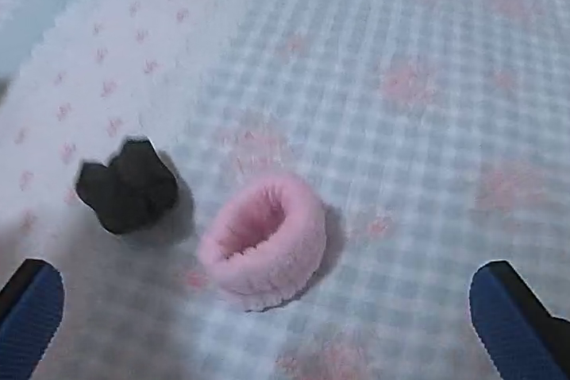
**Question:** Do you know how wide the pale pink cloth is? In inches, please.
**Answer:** About 2.5 inches

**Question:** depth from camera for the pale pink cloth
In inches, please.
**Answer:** About 8.4 inches

